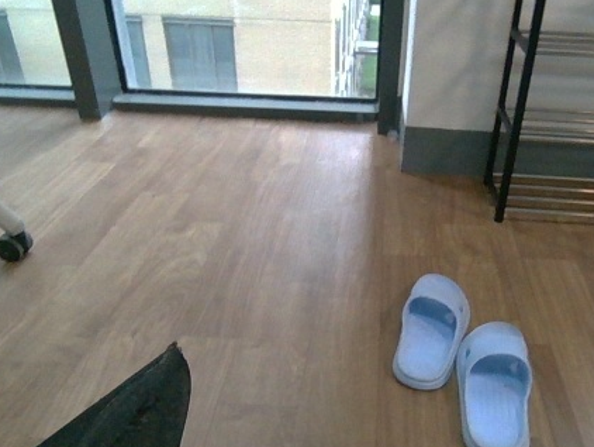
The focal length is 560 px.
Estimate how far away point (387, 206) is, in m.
1.25
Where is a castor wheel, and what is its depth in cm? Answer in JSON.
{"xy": [11, 248], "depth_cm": 106.6}
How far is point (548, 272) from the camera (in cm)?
101.5
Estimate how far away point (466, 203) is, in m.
1.27
